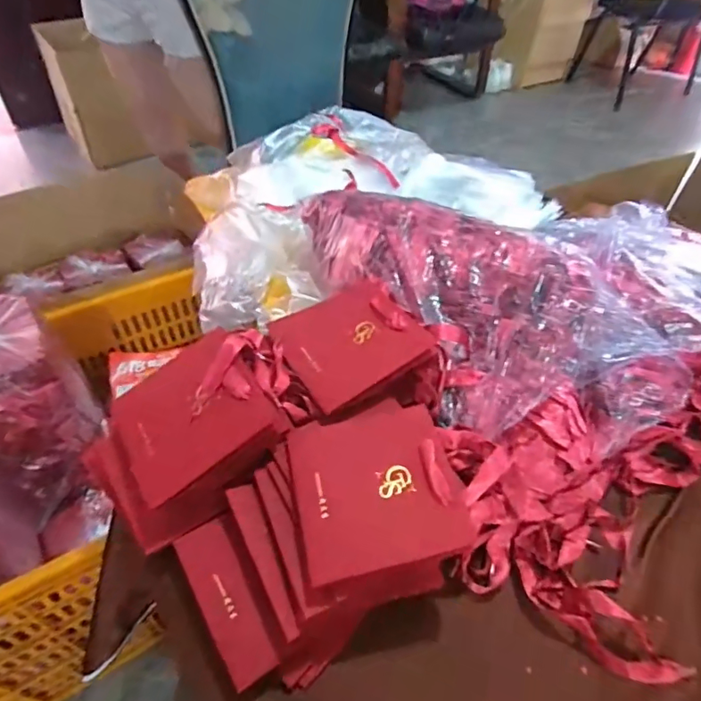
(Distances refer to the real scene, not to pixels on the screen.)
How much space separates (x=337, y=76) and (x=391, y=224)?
2.228ft

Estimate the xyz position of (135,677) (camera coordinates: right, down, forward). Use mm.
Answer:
(-352, 533, 822)

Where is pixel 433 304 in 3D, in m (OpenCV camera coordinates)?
(0.107, -0.059, 0.637)

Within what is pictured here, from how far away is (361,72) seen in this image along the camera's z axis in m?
2.374

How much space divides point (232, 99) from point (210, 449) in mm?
883

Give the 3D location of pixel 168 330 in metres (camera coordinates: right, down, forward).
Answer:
(-0.380, -0.042, 1.042)

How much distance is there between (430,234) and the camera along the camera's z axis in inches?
27.21

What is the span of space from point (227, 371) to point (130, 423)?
122 mm

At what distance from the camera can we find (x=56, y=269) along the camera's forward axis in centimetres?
125.1

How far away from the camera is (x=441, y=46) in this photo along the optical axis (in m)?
2.475

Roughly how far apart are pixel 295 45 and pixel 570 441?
40.22 inches

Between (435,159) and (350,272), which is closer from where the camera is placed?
(350,272)

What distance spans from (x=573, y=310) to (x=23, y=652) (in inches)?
33.45

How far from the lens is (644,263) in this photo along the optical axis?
0.733m

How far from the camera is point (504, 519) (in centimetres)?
49.7

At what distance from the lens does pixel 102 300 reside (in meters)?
0.929

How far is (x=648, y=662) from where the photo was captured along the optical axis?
450mm

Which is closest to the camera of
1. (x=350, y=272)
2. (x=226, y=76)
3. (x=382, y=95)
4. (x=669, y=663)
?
(x=669, y=663)

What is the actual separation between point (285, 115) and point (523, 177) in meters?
0.560

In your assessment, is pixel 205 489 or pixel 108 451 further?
pixel 108 451

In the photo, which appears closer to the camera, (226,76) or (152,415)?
(152,415)

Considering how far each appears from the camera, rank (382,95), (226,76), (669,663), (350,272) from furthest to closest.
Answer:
1. (382,95)
2. (226,76)
3. (350,272)
4. (669,663)

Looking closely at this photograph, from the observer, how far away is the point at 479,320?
0.619 metres
